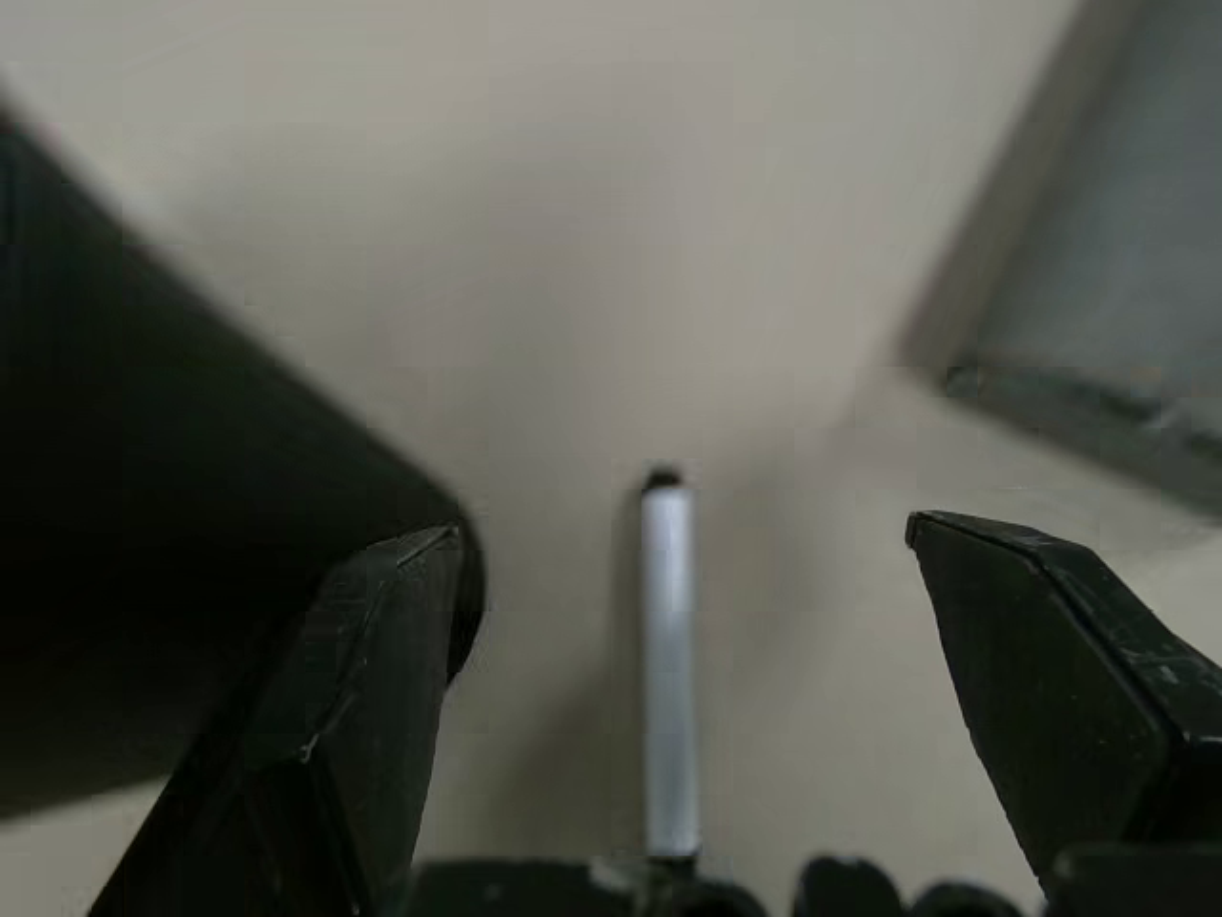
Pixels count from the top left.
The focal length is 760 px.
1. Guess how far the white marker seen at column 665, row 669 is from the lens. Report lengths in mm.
146 mm
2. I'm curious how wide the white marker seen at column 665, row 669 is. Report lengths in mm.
10 mm
